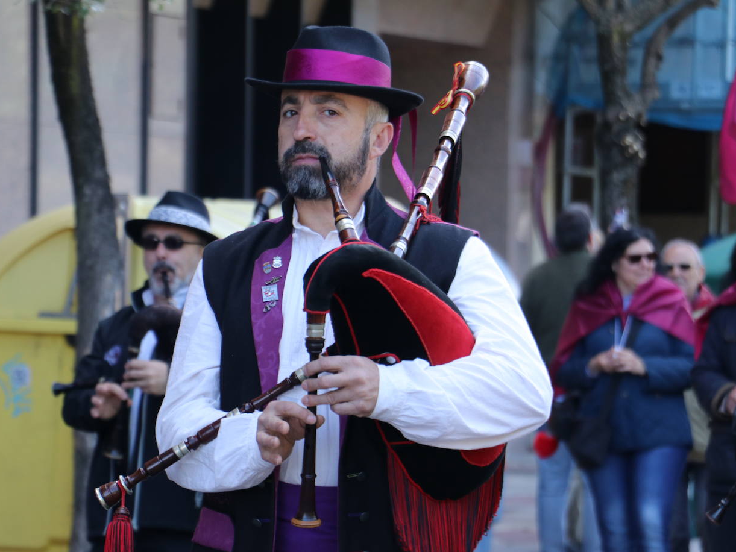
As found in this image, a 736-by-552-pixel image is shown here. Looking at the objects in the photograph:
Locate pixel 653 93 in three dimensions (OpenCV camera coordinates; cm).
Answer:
(283, -181, 2331)

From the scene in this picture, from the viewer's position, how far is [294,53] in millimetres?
5844

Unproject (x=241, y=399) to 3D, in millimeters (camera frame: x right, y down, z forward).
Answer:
(-306, 298, 5672)

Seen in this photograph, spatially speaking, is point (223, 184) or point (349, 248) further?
point (223, 184)

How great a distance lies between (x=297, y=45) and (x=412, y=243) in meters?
0.61

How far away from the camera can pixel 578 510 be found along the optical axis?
1446 centimetres

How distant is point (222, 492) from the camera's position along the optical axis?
5723mm

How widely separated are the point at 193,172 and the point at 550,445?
931 cm

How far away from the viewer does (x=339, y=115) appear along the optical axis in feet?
19.0

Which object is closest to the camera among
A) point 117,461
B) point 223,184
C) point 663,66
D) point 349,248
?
point 349,248

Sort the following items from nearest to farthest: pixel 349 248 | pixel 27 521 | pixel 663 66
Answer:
pixel 349 248 < pixel 27 521 < pixel 663 66

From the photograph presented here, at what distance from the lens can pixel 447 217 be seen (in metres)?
6.41

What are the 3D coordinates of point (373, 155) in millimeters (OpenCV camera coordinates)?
(14, -307, 6004)

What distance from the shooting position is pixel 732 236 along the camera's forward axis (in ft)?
83.5

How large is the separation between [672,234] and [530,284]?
24.5 m

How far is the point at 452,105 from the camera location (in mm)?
6223

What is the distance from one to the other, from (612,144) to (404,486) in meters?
17.6

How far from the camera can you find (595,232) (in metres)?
16.9

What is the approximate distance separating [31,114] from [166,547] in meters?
10.6

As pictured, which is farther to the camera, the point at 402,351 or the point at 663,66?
the point at 663,66

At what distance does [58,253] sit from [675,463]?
3477 millimetres

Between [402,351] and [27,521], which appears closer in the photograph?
[402,351]

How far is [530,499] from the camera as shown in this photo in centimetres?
1853
